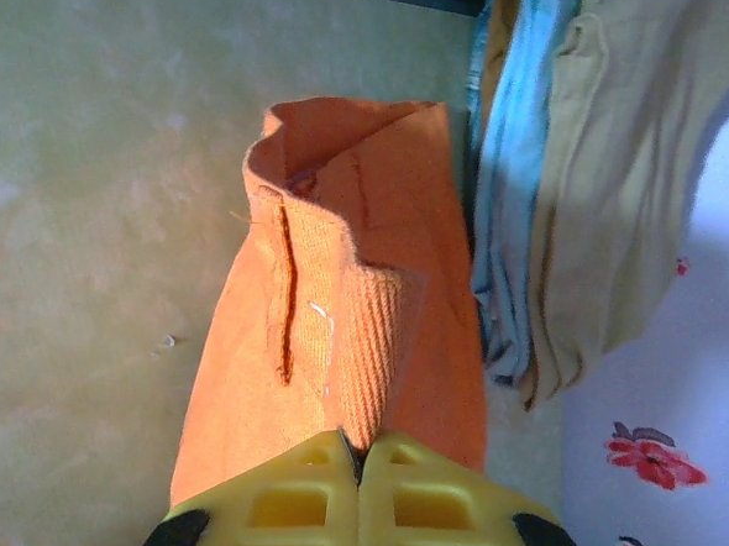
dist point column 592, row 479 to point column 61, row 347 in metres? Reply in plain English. Around 0.743 m.
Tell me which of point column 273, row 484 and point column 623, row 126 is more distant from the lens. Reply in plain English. Point column 623, row 126 sits farther back.
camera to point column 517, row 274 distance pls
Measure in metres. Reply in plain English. Its depth is about 0.390 m.
